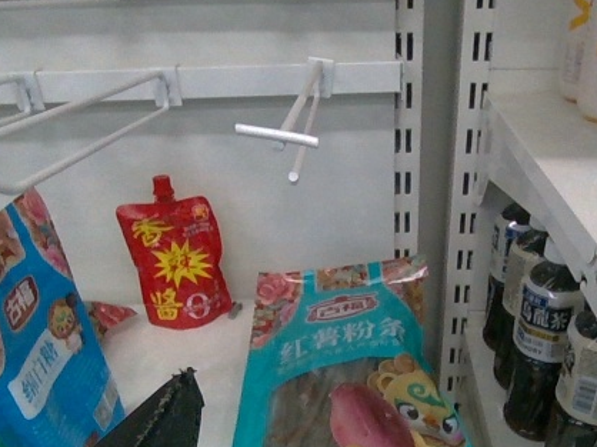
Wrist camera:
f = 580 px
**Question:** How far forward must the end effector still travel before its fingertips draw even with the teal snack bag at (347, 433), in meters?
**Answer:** 0.24 m.

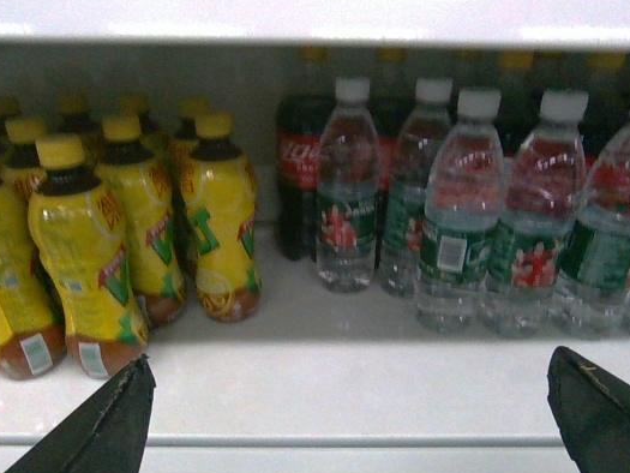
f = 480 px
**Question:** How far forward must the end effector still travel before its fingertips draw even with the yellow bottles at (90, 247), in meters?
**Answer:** 0.23 m.

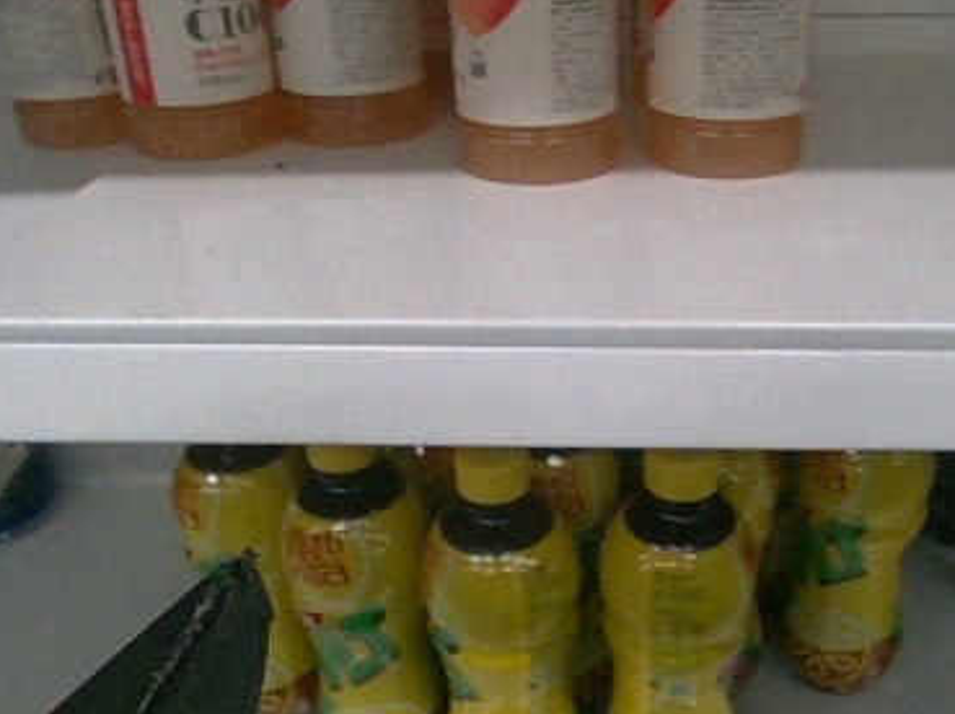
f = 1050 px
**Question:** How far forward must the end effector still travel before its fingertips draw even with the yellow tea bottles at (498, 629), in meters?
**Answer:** 0.23 m.

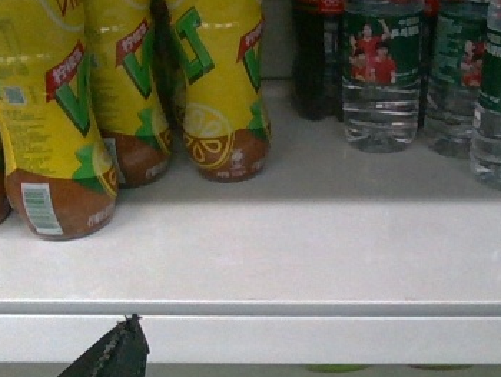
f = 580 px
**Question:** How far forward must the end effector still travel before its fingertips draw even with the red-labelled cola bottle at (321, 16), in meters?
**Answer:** 0.43 m.

